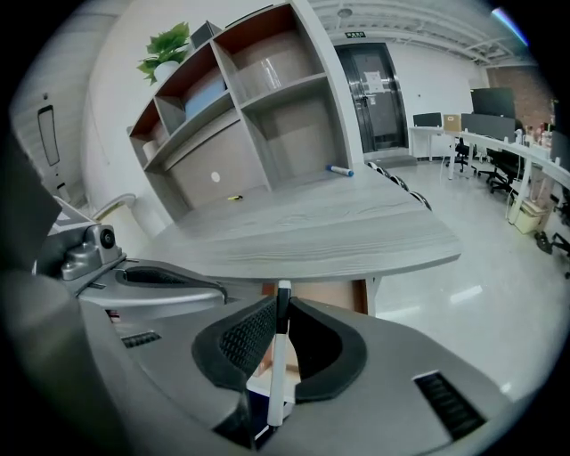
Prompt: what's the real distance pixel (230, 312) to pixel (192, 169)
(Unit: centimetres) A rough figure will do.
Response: Approx. 74 cm

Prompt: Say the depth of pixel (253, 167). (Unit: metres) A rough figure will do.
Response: Approx. 0.52 m

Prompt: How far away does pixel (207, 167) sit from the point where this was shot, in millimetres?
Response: Approx. 551 mm

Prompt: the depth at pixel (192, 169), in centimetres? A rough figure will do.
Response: Approx. 57 cm

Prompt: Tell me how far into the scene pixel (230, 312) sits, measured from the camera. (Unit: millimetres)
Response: Approx. 70 mm

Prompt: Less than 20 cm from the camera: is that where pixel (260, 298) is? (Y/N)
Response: Y

